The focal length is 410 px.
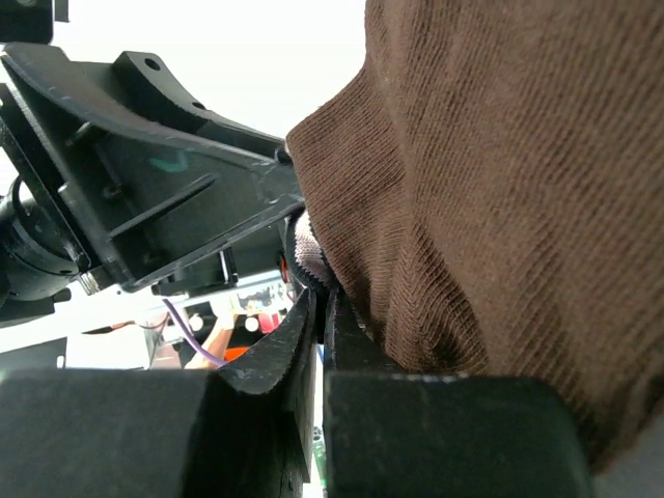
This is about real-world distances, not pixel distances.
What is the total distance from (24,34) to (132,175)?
0.302 ft

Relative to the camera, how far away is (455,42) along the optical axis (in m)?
0.064

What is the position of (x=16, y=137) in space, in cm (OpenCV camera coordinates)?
(-12.7, -4.3, 15.7)

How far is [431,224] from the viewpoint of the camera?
8.4 centimetres

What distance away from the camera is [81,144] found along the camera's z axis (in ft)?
0.511

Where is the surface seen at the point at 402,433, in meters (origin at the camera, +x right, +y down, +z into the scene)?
(0.005, 0.014, 0.031)

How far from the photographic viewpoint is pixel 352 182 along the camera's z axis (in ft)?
0.352

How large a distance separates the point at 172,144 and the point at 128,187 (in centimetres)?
3.4

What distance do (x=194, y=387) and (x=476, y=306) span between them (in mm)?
54

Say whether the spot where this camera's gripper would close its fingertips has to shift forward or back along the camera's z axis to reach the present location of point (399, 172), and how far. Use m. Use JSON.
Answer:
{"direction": "back", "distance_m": 0.052}

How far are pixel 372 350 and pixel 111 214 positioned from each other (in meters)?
0.125

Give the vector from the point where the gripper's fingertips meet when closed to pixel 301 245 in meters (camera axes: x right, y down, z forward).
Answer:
(-0.008, -0.019, -0.009)

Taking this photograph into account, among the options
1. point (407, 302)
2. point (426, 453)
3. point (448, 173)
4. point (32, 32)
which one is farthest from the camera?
point (32, 32)

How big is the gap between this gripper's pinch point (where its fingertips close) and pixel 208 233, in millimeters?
51

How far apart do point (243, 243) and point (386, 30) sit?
0.405 meters

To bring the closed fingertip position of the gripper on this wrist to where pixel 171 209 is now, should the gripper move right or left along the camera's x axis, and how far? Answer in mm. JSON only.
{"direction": "left", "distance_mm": 60}

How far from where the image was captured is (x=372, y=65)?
9.7 centimetres

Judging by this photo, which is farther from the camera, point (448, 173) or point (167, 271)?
point (167, 271)

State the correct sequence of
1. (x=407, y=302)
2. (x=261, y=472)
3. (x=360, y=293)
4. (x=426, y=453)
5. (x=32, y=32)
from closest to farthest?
(x=426, y=453) < (x=261, y=472) < (x=407, y=302) < (x=360, y=293) < (x=32, y=32)

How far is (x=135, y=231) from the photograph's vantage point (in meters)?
0.164

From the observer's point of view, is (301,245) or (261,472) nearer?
(261,472)

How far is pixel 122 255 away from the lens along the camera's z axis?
157 mm

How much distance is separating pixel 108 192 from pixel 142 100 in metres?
0.049

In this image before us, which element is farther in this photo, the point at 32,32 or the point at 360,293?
the point at 32,32

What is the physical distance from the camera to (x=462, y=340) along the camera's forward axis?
0.083 m

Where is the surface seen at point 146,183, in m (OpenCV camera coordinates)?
(-0.075, -0.025, 0.157)

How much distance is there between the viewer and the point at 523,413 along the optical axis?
0.031 metres
